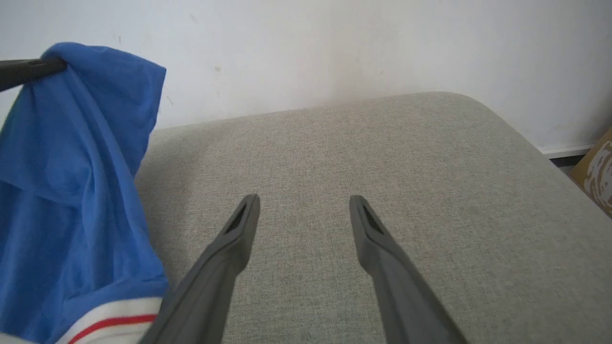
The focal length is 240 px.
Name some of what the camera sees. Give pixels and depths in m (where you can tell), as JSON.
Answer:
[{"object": "white wall", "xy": [335, 43], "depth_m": 0.422}, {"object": "garment", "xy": [71, 191], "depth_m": 0.200}, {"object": "brown box", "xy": [597, 176]}]

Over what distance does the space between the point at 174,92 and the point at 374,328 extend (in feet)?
1.716

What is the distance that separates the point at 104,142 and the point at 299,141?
0.200 meters

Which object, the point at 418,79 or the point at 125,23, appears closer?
the point at 125,23

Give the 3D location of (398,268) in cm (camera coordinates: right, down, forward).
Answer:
(3.0, 3.1, 7.5)

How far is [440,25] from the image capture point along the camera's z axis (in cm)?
40.2

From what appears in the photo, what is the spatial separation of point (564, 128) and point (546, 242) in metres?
0.641

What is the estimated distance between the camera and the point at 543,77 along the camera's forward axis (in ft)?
1.552

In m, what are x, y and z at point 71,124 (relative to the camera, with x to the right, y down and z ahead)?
(-0.204, -0.041, 0.201)

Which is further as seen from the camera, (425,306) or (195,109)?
(195,109)

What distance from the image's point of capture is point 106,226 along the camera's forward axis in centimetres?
18.5

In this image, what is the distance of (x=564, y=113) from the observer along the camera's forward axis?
542 millimetres

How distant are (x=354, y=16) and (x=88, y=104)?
39.0 cm

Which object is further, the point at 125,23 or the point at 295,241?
the point at 125,23

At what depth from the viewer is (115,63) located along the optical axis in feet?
0.751

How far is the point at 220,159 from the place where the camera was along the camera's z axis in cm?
29.9

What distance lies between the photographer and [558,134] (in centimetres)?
58.7

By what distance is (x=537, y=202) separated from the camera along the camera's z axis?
21.1 centimetres
